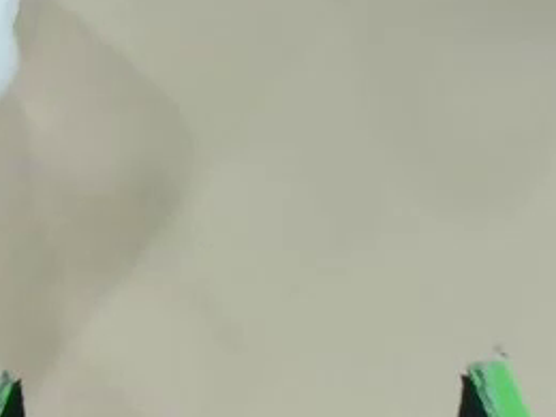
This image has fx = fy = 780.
i need the depth for the spot at 467,137
[A] 40.1 cm
[B] 21.4 cm
=> A
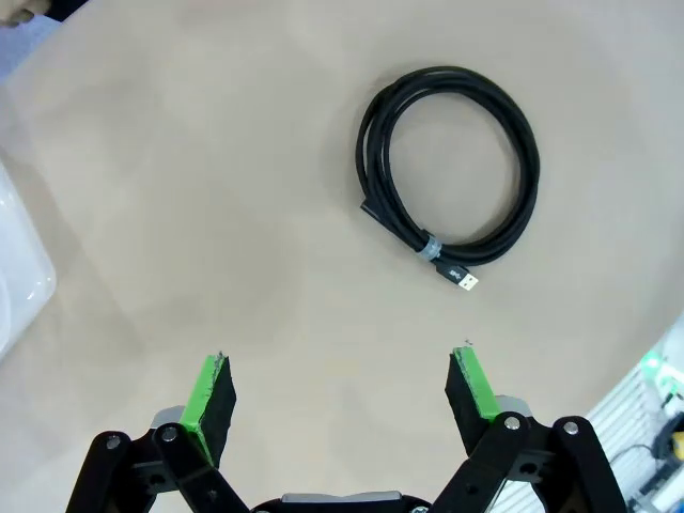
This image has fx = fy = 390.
i need the depth for the spot at 575,46
[A] 87.2 cm
[B] 28.2 cm
[C] 49.6 cm
[D] 16.0 cm
=> B
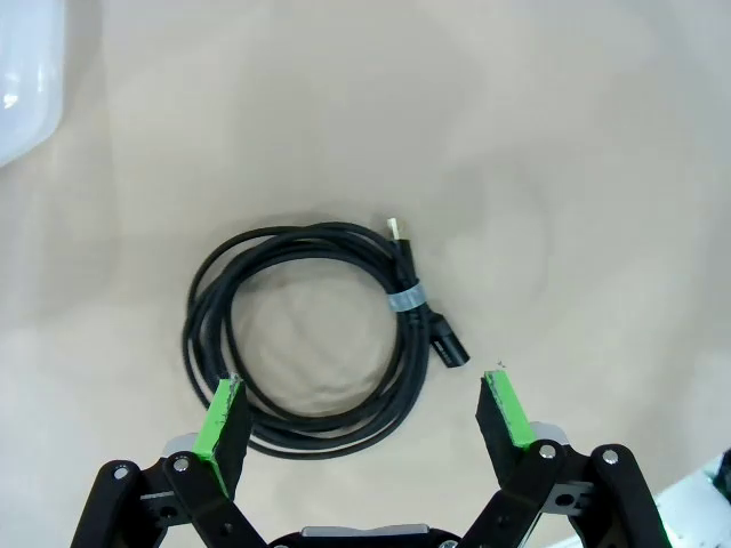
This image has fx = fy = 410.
i need the depth for the spot at 390,450
[A] 25.4 cm
[B] 52.2 cm
[C] 12.4 cm
=> A
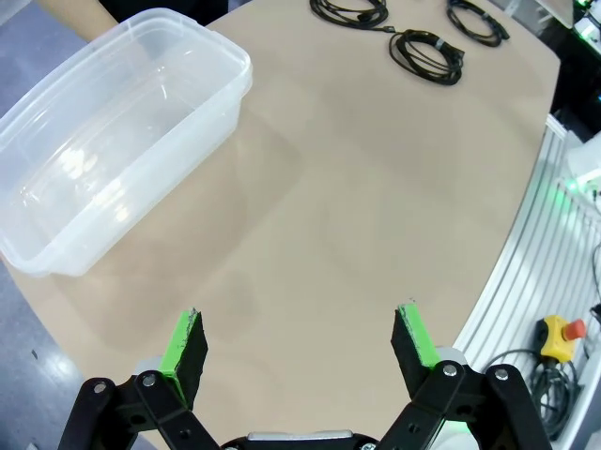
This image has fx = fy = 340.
i need the depth for the spot at 289,317
[A] 139.4 cm
[B] 36.7 cm
[C] 271.8 cm
[D] 71.5 cm
=> B
